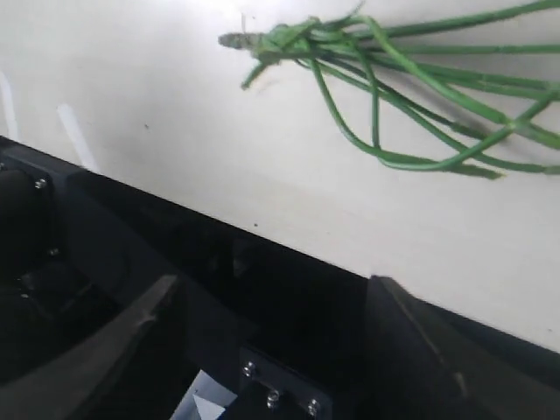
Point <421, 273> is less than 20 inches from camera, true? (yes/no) Yes
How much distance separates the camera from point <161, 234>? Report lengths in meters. 0.398 meters
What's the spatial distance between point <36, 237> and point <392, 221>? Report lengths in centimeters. 35.2 centimeters
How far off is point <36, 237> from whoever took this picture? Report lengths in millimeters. 419 millimeters
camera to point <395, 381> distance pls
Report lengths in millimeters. 96 millimeters
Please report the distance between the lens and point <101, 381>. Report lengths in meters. 0.068 meters
